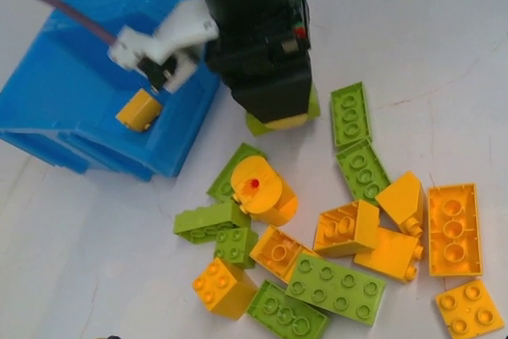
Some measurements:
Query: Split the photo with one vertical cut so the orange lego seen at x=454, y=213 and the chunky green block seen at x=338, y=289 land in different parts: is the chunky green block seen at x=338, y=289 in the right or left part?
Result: Left
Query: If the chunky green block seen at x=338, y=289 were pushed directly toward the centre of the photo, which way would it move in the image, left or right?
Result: Left
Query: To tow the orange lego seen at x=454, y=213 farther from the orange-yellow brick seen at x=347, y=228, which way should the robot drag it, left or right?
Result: Right
